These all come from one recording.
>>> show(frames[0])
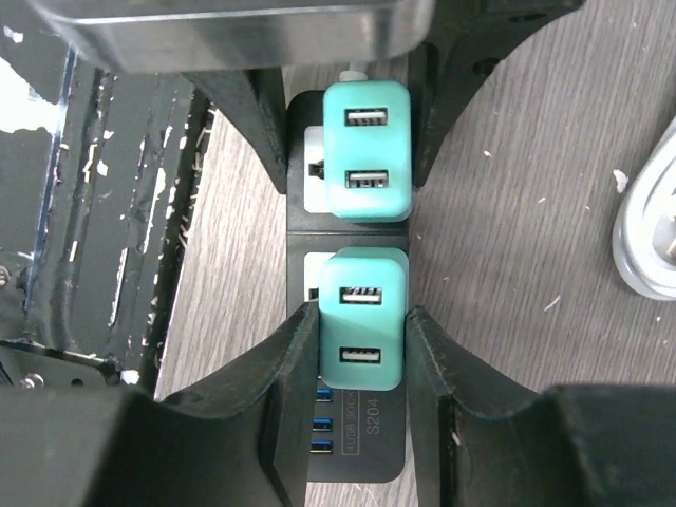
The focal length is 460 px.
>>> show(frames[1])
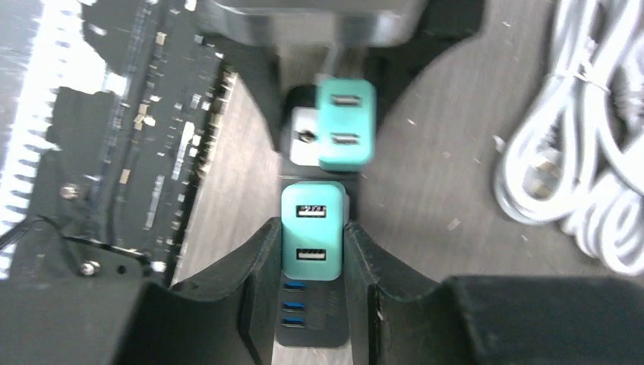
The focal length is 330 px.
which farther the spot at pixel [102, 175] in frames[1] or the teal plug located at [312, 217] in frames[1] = The spot at pixel [102, 175] in frames[1].
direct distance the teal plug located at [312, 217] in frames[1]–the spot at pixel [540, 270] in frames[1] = 186 mm.
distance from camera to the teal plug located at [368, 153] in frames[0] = 135 mm.
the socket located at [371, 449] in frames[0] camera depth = 175 mm.
